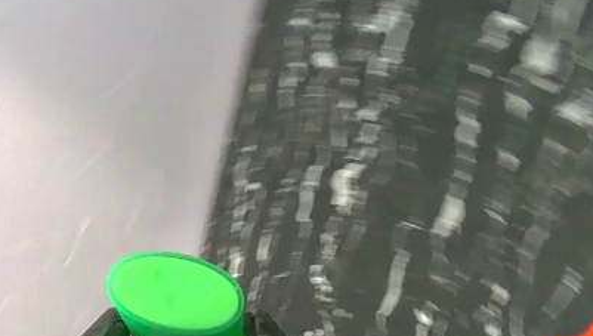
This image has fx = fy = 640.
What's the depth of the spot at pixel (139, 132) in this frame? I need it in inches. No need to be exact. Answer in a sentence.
The spot at pixel (139, 132) is at a depth of 30 in.
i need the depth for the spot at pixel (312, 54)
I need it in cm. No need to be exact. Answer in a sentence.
In camera coordinates, the spot at pixel (312, 54) has a depth of 65 cm.
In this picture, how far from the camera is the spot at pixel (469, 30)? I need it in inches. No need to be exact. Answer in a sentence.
Looking through the camera, the spot at pixel (469, 30) is about 19 in away.
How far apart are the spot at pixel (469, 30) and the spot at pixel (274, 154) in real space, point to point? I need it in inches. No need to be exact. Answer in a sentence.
Measured in 3D, the distance from the spot at pixel (469, 30) to the spot at pixel (274, 154) is 10 in.
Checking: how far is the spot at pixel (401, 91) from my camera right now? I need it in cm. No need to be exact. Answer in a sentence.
The distance between the lens and the spot at pixel (401, 91) is 52 cm.
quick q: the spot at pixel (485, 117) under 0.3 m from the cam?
No
